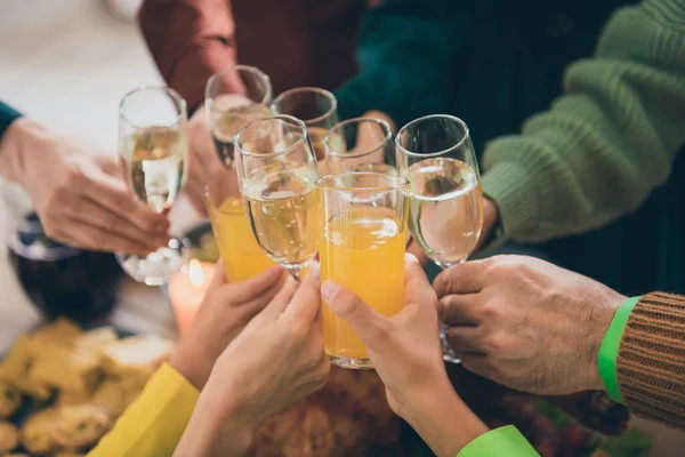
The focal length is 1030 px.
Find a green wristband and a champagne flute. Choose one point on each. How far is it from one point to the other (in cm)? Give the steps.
Green wristband: at (613, 350), depth ≈ 77.3 cm
Champagne flute: at (441, 192), depth ≈ 80.7 cm
Difference in the image plane ≈ 17.3 cm
Depth difference = 80.7 - 77.3 = 3.4 cm
Straight-line distance = √(difference in the image plane² + depth difference²) = √(17.3² + 3.4²) = 17.6 cm
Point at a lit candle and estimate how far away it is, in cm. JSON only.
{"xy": [188, 293], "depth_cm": 96.6}
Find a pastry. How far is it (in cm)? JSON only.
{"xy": [80, 425], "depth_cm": 90.3}
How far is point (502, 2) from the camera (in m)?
1.203
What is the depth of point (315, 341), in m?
0.781
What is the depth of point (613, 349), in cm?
77.3
